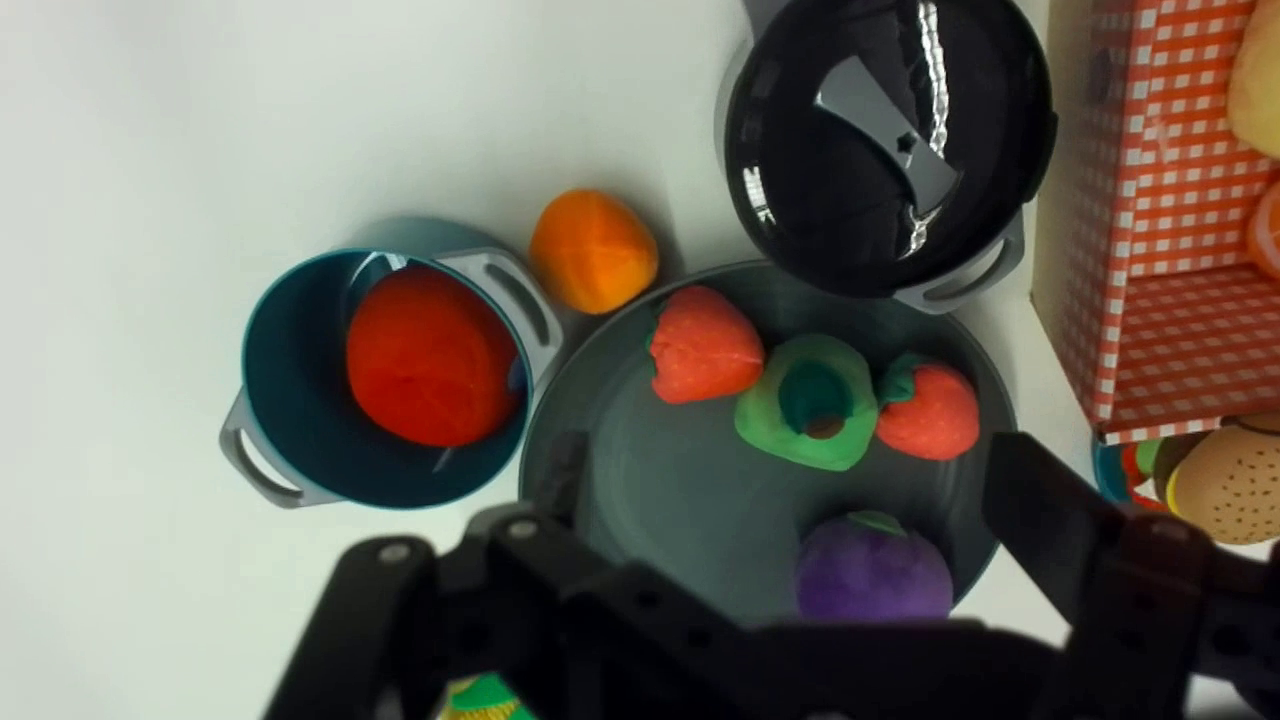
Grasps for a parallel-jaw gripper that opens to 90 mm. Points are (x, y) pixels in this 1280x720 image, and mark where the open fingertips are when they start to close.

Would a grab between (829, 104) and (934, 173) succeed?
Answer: No

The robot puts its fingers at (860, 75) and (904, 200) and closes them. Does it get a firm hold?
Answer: No

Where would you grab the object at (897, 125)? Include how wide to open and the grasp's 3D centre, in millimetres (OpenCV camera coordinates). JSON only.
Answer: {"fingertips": [[842, 186], [929, 97]], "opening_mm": 39, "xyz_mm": [82, -75, 250]}

